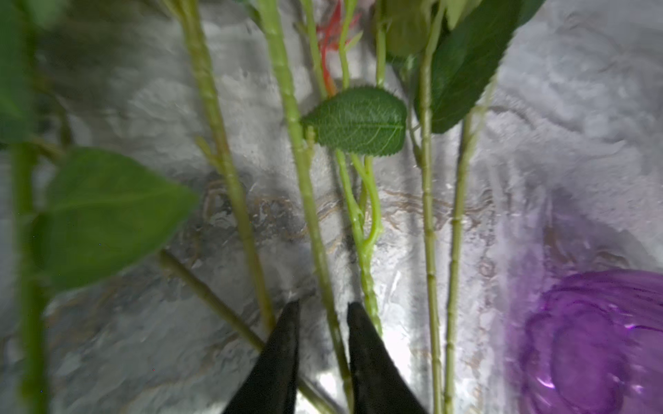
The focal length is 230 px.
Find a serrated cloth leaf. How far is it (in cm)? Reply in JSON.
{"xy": [358, 121], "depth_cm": 9.9}
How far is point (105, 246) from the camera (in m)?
0.054
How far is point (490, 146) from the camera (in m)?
0.134
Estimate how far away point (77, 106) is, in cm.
9.3
